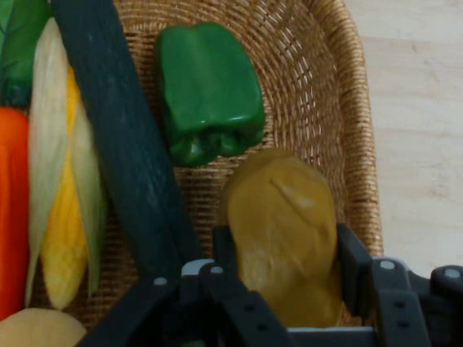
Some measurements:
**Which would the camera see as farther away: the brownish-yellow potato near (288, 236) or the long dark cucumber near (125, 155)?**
The long dark cucumber.

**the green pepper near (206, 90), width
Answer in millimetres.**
Approximately 59 millimeters.

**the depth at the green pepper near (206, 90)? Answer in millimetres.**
Approximately 285 millimeters.

